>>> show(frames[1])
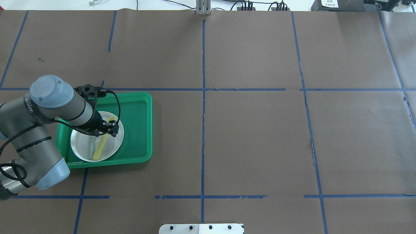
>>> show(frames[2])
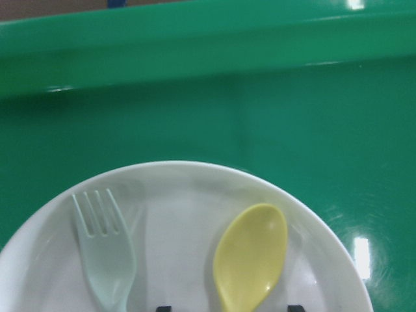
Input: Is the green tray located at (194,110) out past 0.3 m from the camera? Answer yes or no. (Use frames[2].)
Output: No.
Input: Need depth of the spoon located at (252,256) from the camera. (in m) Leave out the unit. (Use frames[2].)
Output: 0.147
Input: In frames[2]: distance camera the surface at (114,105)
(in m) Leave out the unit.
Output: 0.152
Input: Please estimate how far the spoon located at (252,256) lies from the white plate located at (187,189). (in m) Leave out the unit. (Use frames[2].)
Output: 0.045
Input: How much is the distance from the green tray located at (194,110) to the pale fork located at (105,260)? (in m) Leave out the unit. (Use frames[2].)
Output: 0.086
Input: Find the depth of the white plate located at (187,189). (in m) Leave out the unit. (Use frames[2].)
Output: 0.149
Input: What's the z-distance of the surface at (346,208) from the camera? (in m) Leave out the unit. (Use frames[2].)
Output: 0.157
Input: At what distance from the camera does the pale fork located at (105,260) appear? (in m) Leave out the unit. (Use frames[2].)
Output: 0.146
